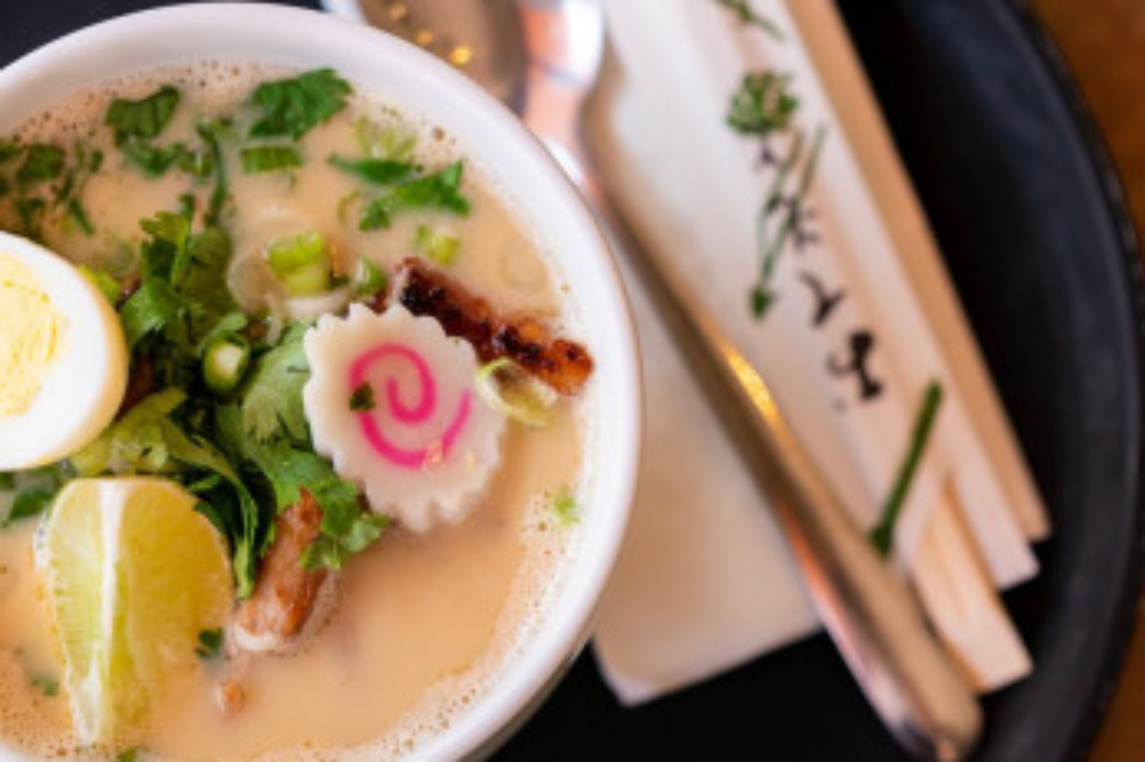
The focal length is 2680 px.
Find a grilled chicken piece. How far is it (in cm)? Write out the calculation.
Location: (490, 324)
Endpoints: (394, 275), (585, 377)
Apparent size = √((585 − 394)² + (377 − 275)²) = 217 px
True size ≈ 4.3 cm
Distance from the camera = focal length × true size / apparent size = 2680 × 4.3 / 217 = 53.1 cm
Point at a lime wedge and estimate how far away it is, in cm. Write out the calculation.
Location: (130, 595)
Endpoints: (113, 740), (140, 479)
Apparent size = √((140 − 113)² + (740 − 479)²) = 262 px
True size ≈ 5.1 cm
Distance from the camera = focal length × true size / apparent size = 2680 × 5.1 / 262 = 52.2 cm
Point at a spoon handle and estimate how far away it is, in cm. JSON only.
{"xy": [786, 473], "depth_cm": 57.7}
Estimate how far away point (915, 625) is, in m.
0.58
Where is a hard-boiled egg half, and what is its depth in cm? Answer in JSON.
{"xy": [8, 354], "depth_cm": 52.8}
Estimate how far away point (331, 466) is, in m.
0.53
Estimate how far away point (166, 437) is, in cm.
52.3
